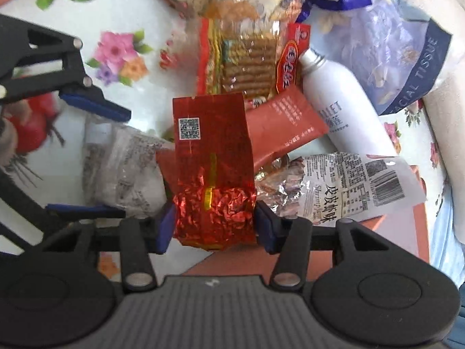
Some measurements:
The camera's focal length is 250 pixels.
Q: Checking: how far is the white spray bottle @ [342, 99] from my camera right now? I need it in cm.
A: 21.5 centimetres
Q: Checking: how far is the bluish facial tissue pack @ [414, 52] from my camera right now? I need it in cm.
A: 18.8 centimetres
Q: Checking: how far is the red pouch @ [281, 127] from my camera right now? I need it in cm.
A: 22.2 centimetres
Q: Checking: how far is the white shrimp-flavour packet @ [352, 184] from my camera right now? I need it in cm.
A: 18.9 centimetres
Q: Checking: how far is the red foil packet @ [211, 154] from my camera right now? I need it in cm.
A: 14.3 centimetres
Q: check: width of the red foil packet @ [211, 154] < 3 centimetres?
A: no
